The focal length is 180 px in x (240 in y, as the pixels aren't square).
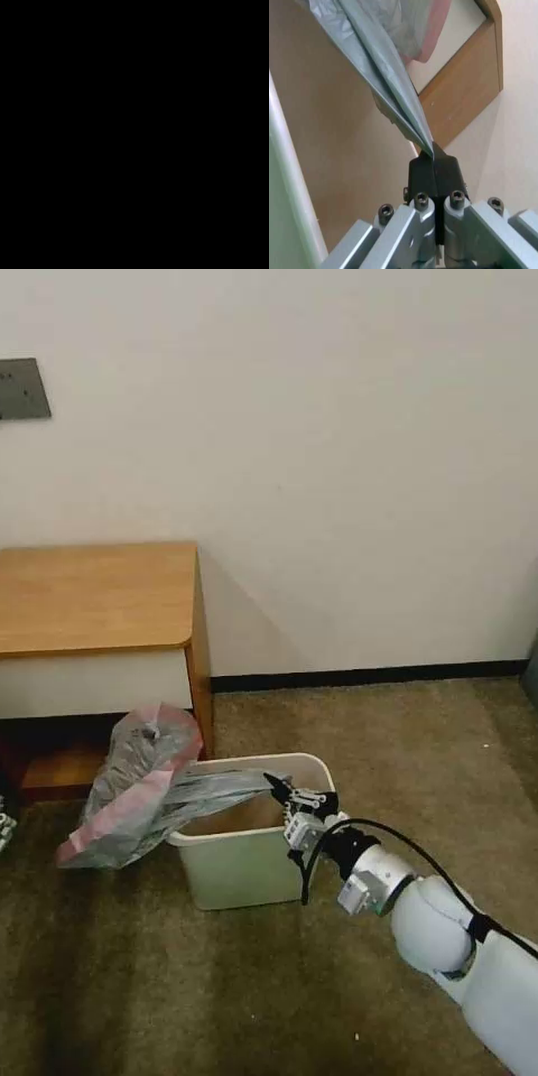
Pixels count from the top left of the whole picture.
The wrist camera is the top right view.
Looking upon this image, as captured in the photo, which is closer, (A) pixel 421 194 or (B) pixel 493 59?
(A) pixel 421 194

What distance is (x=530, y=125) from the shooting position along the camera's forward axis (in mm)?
503

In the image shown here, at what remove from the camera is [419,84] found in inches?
12.93

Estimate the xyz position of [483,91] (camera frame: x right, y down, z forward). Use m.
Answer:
(0.214, -0.085, 0.472)

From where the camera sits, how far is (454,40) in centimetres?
29.8

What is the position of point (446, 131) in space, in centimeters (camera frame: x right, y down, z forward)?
(12.6, -0.7, 52.4)

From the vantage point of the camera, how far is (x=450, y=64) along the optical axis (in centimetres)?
31.0

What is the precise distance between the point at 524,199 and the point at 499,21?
401 millimetres

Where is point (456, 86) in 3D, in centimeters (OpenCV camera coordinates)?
(10.8, -7.4, 36.7)

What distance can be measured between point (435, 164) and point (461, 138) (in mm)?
521

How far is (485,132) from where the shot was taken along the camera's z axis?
0.565 m

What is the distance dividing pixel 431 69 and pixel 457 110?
0.173 meters

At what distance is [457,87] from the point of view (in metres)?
0.375

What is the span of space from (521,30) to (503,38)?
51 mm

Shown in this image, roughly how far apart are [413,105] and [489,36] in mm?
266

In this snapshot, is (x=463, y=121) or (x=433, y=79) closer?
(x=433, y=79)

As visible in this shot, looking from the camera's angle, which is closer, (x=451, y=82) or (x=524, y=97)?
(x=451, y=82)

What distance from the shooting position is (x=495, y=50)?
1.171 ft

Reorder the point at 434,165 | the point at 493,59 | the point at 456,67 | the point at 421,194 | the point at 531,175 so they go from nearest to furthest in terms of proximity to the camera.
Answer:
the point at 421,194, the point at 434,165, the point at 456,67, the point at 493,59, the point at 531,175

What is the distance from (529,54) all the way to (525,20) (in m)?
0.082

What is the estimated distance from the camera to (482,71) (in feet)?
1.264

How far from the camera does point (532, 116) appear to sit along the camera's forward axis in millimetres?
502

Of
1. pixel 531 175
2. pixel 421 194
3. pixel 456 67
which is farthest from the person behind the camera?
pixel 531 175
